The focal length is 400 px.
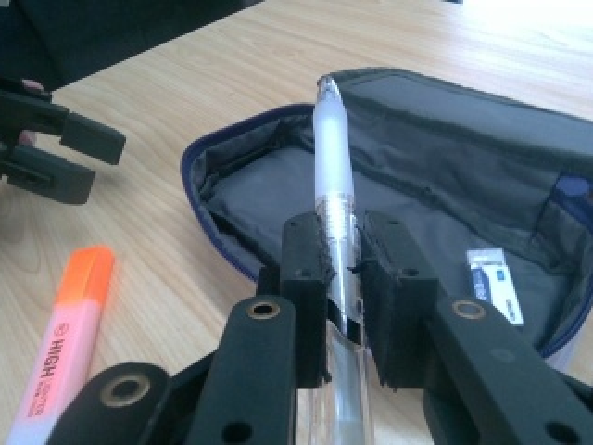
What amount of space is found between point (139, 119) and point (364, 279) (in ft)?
1.13

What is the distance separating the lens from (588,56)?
346mm

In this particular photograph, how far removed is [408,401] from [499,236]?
0.10m

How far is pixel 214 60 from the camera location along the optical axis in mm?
441

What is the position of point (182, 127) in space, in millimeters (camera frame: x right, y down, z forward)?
(-99, -83, 353)

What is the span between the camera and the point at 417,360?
0.237ft

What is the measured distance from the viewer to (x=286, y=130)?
0.29 m

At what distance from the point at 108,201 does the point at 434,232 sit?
8.91 inches

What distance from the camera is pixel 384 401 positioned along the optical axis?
172 mm

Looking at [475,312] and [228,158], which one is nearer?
[475,312]

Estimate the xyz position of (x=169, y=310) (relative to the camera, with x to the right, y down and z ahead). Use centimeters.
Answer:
(-6.9, 4.8, 22.1)

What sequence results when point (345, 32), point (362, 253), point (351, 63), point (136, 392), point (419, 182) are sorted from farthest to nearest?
point (345, 32)
point (351, 63)
point (419, 182)
point (362, 253)
point (136, 392)

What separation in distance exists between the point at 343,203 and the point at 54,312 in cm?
19.0

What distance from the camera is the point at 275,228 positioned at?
0.23 m

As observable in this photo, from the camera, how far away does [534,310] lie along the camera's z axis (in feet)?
0.59

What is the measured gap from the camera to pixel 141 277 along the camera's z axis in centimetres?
24.0

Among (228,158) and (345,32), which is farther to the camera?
(345,32)

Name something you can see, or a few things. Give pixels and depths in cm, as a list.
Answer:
- pencil case (508, 175): 21.2 cm
- small packet (495, 282): 18.2 cm
- highlighter (67, 334): 20.3 cm
- pen (332, 147): 11.0 cm
